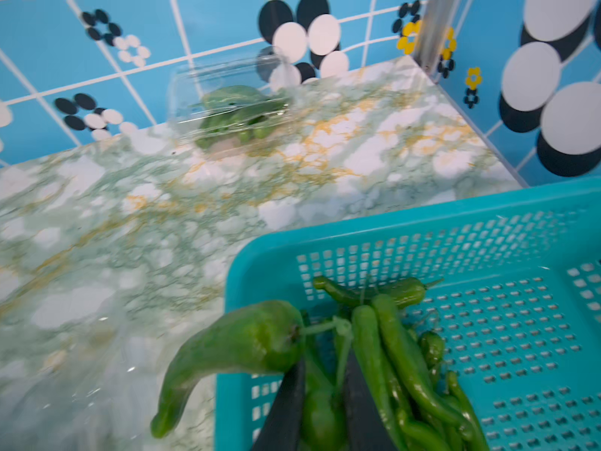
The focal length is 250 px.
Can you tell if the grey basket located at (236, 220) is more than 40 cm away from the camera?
The camera can't see the grey basket from here.
Depth estimate for point (451, 214), please.
Somewhere near 18.8 cm.
Could you estimate how far point (270, 164) is from the camera?
Roughly 36.6 cm.
Next, the distance between the basket located at (408, 230) and point (378, 67).
Straight line: 37.9 cm.
